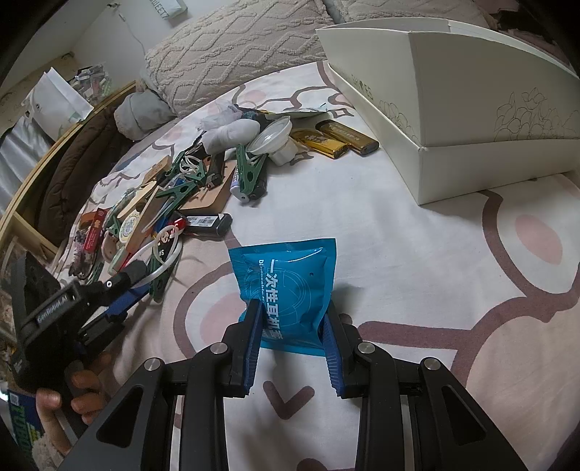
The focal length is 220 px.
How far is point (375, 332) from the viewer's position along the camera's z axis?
10.3 cm

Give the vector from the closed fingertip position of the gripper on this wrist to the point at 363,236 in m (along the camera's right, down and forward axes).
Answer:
(0.044, -0.045, 0.009)

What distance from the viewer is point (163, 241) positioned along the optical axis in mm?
199

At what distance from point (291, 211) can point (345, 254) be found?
0.197 ft

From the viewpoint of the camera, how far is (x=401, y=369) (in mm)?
68

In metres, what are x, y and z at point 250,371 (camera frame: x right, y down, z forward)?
(-0.016, 0.046, 0.074)

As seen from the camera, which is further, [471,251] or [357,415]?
[471,251]

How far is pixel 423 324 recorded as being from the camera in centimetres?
9.5

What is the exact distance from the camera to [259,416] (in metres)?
0.097

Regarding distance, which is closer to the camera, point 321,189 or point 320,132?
point 321,189

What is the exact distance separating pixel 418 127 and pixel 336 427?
16.2 cm

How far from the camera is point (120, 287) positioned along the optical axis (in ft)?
0.458

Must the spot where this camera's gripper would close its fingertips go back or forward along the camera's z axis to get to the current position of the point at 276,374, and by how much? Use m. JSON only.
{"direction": "back", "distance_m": 0.020}

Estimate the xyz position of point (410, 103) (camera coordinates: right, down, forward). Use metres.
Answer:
(0.065, -0.080, 0.091)

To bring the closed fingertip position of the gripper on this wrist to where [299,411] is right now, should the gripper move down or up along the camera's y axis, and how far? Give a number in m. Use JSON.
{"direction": "down", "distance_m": 0.046}

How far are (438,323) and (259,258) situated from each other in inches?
4.03

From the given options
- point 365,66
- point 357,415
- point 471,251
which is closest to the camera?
point 357,415

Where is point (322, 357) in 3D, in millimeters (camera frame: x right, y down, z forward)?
(16, 56, 106)

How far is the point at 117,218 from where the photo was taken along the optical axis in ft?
0.904

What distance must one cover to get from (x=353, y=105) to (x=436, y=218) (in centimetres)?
19.3

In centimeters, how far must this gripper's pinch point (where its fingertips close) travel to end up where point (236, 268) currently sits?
4.3

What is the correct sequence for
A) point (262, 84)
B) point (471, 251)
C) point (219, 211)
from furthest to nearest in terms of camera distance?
point (262, 84) > point (219, 211) > point (471, 251)

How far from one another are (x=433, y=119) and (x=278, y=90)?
0.347m

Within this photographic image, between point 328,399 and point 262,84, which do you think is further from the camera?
point 262,84

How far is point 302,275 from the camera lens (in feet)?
0.354

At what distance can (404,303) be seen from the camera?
4.16 inches

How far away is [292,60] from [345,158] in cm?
61.7
